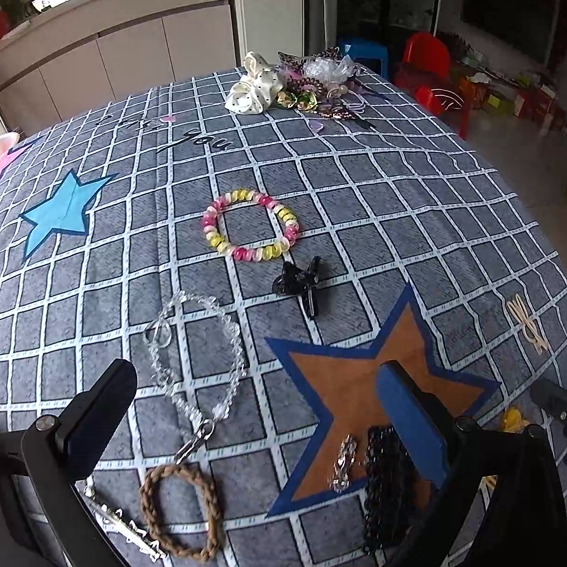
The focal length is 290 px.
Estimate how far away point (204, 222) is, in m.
0.214
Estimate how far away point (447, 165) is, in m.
0.258
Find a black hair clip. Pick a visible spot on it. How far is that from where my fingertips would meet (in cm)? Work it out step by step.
Where the fingertips would meet: at (255, 354), depth ~ 13.1 cm
Black hair clip: at (295, 280), depth ~ 18.2 cm
Forward = object depth - fingertip depth = 18.2 - 13.1 = 5.1 cm
Right of the fingertips ~ 2.5 cm
Down from the fingertips ~ -3.4 cm
Distance = sqrt(forward**2 + right**2 + down**2) = sqrt(5.1**2 + 2.5**2 + (-3.4)**2) = 6.6 cm
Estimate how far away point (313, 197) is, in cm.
22.9
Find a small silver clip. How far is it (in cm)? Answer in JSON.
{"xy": [207, 426], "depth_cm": 14.4}
